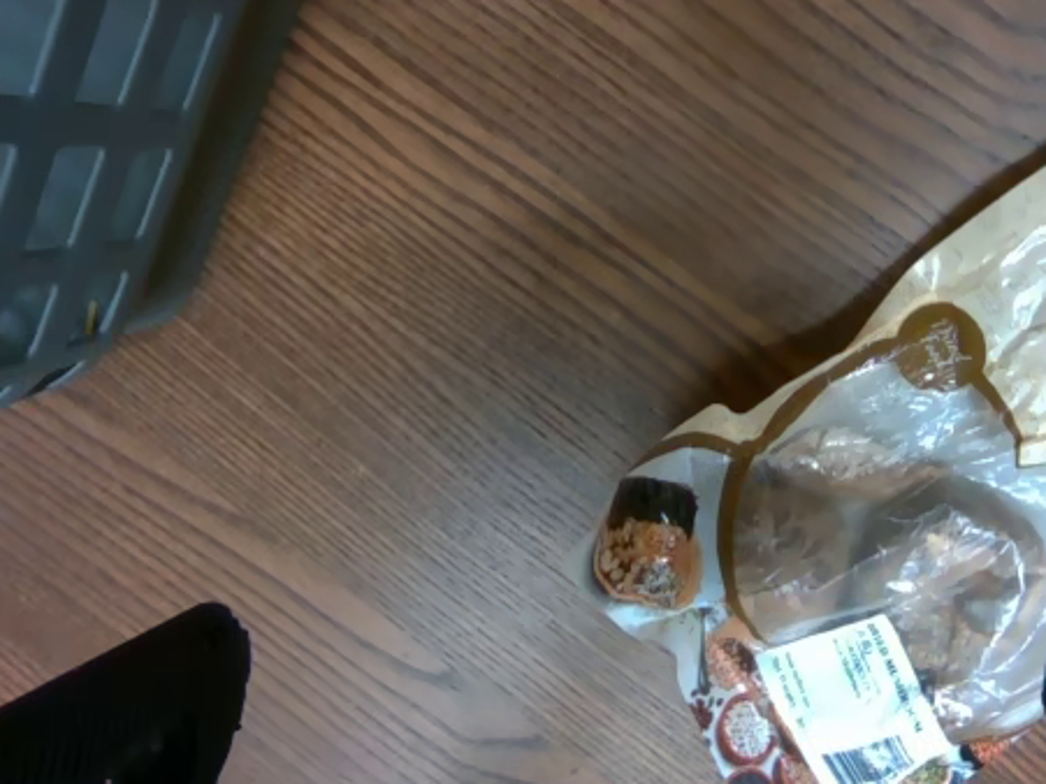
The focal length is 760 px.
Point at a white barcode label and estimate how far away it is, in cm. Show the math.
Pixel: (854, 713)
Opposite edges: (794, 736), (915, 677)
Apparent size = sqrt((915 - 794)**2 + (736 - 677)**2) = 135 px
True size ~ 3.8 cm
Depth = focal length * true size / apparent size = 760 * 3.8 / 135 = 21.4 cm
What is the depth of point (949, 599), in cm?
20.1
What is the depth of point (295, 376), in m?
0.255
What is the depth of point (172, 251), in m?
0.229
